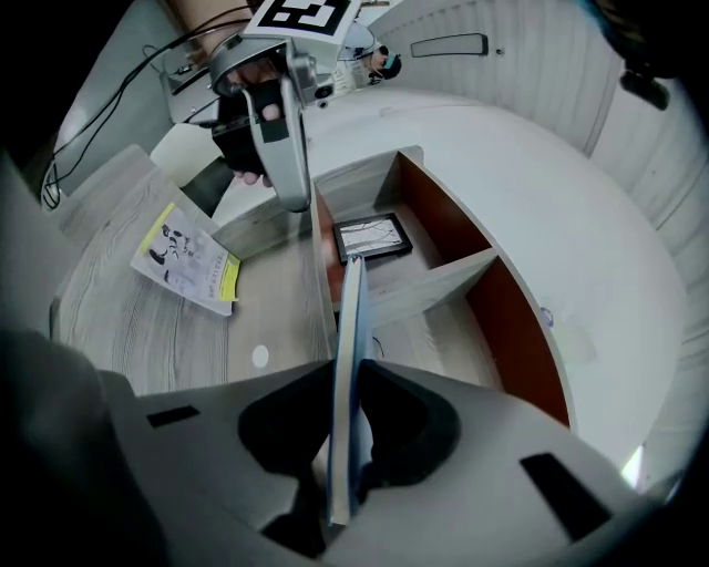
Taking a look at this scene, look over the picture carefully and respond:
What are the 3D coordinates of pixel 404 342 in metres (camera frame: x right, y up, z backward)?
(0.084, -0.107, -0.271)

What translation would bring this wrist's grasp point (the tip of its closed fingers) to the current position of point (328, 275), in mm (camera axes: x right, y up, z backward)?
(-29, 60, -109)

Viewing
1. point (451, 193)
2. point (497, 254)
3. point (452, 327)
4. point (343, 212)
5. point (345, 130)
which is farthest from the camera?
point (345, 130)

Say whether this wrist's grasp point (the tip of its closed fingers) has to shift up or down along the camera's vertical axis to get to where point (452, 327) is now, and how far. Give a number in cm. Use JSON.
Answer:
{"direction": "down", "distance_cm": 2.8}

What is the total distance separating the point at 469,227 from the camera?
200 millimetres

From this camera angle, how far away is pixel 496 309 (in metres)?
0.190

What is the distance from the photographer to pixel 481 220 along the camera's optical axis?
33.4 centimetres

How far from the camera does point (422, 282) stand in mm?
175

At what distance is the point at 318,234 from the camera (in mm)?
245

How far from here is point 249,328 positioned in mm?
357

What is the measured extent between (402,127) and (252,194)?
0.838 m

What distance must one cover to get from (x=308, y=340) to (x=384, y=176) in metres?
0.408

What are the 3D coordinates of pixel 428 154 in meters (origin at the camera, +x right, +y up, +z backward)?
(0.267, 0.467, -0.503)

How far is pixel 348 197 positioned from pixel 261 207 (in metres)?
0.215

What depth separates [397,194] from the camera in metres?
0.409

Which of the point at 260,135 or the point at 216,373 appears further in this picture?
the point at 216,373

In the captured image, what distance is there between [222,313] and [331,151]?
32.24 inches

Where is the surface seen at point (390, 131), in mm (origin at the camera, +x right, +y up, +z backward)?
(176, 763, -674)

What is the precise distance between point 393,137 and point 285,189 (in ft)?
2.649

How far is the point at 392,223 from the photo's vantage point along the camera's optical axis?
0.372 meters

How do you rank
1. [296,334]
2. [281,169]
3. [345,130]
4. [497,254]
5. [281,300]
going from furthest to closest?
[345,130] > [281,300] > [296,334] > [497,254] > [281,169]

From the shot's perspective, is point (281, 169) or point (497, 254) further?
point (497, 254)

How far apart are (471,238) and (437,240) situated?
0.388 feet

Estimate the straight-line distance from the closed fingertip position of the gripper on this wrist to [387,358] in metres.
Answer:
0.188

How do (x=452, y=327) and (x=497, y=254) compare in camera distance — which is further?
(x=452, y=327)

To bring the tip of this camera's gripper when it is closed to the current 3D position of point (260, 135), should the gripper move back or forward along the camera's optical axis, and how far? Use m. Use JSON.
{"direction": "back", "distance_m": 0.025}

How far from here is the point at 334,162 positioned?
0.620 m
